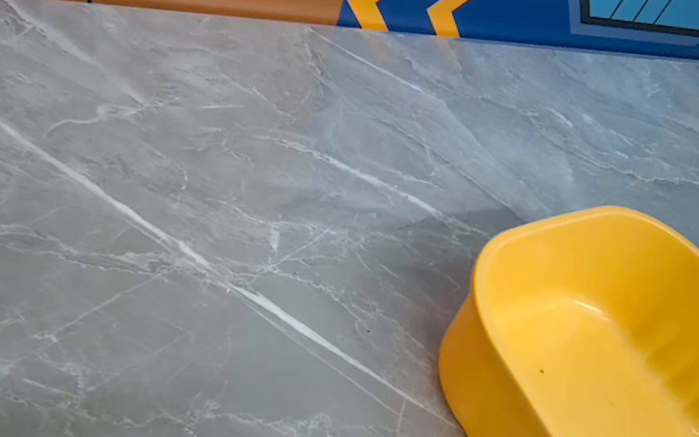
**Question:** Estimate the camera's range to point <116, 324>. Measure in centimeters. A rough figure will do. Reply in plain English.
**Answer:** Relative to the camera, point <116, 324> sits at a depth of 24 centimeters.

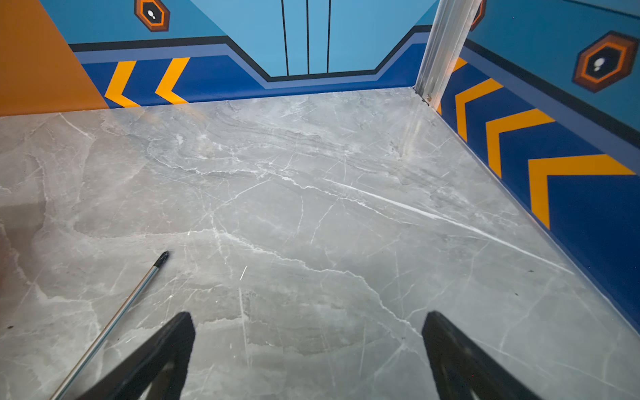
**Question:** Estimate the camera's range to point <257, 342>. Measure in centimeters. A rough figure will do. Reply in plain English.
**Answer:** Relative to the camera, point <257, 342> sits at a depth of 16 centimeters.

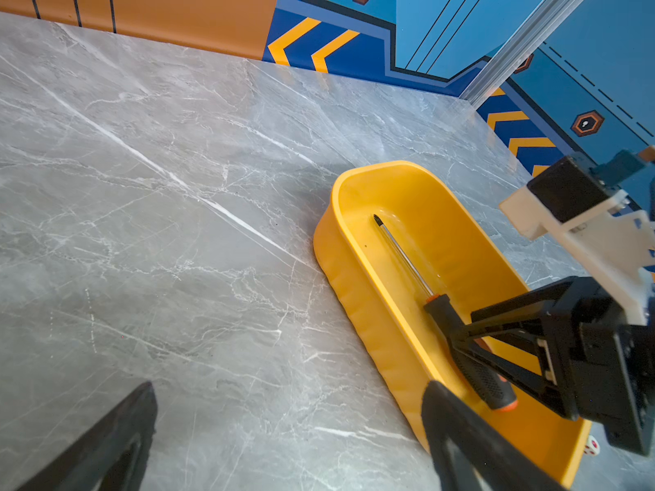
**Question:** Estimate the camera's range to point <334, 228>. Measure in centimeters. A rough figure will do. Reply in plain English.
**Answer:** Relative to the camera, point <334, 228> sits at a depth of 22 centimeters.

